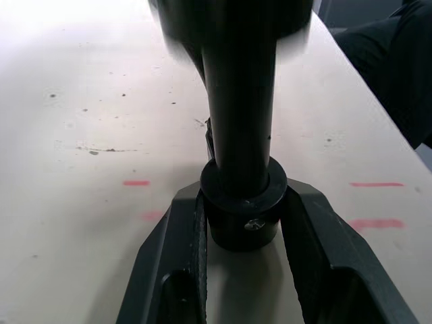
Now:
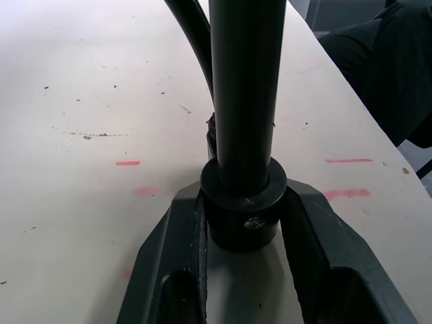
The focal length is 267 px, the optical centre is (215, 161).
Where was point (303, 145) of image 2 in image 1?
[326, 165]
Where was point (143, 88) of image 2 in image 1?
[153, 97]
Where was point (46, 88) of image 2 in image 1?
[52, 95]
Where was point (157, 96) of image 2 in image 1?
[168, 106]
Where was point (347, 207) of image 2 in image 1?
[378, 241]
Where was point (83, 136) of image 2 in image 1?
[89, 151]
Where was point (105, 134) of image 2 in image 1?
[113, 149]
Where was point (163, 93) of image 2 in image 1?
[173, 103]
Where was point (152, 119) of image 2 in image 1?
[163, 132]
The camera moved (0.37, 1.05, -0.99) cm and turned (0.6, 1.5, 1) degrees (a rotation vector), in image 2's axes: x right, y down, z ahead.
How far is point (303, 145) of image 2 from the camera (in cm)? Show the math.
In image 1: (326, 165)
Lens distortion: small
With the camera's turn undone = (326, 165) rotated by (-0.6, -1.5, -1) degrees = (318, 166)
Parallax in y = 166 - 145 = 21 px
Pixels from centre = 166 - 161 = 5 px
Depth = (focal length · move down - pixels from centre · move ahead) / parallax = (267 · 1.05 - 5 · (-0.99)) / 21 = (280.35 - (-4.95)) / 21 = 285.3 / 21 = 13.6 cm
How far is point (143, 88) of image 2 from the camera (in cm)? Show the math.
In image 1: (153, 97)
Lens distortion: small
With the camera's turn undone = (153, 97) rotated by (-0.6, -1.5, -1) degrees = (145, 101)
Parallax in y = 101 - 88 = 13 px
Pixels from centre = 101 - 161 = -60 px
Depth = (focal length · move down - pixels from centre · move ahead) / parallax = (267 · 1.05 - (-60) · (-0.99)) / 13 = (280.35 - 59.4) / 13 = 220.95 / 13 = 17.0 cm
